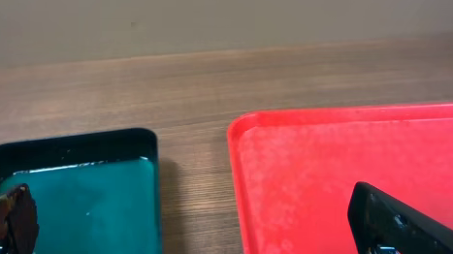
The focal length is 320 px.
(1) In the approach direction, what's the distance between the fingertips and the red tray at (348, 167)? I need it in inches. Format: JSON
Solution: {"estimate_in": 7.4}
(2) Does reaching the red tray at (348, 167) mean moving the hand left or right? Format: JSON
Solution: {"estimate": "right"}
